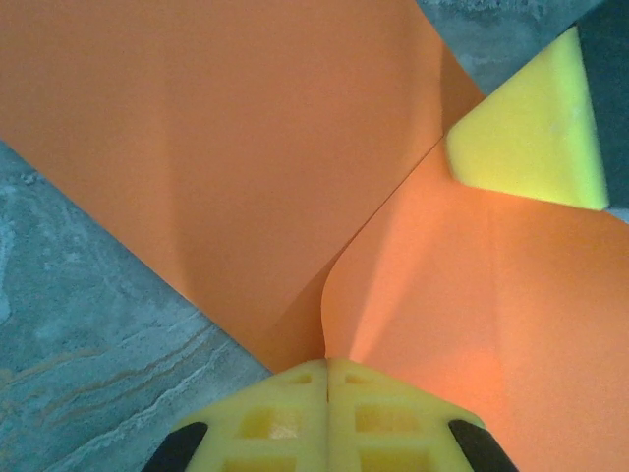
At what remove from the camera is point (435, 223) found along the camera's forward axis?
10.6 centimetres

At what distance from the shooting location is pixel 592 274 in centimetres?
12.3

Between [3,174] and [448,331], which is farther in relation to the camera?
[448,331]

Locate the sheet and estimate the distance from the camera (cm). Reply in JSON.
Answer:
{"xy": [245, 147], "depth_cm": 9.1}

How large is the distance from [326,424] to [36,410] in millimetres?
59

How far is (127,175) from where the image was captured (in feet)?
0.27

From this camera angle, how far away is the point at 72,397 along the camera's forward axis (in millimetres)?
78

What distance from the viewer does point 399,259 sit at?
0.335 ft

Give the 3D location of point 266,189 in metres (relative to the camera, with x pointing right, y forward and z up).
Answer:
(-0.013, 0.092, 0.011)

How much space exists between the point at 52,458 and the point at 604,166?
4.82 inches

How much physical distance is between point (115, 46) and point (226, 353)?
0.07 meters

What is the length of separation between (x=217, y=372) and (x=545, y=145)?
86mm

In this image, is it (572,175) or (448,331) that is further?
(448,331)

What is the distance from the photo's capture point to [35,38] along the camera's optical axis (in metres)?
0.08

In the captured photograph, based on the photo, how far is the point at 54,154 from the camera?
78mm

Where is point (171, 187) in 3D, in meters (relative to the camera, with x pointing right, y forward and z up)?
(-0.033, 0.086, 0.011)

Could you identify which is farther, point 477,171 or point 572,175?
point 477,171

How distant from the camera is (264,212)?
92mm
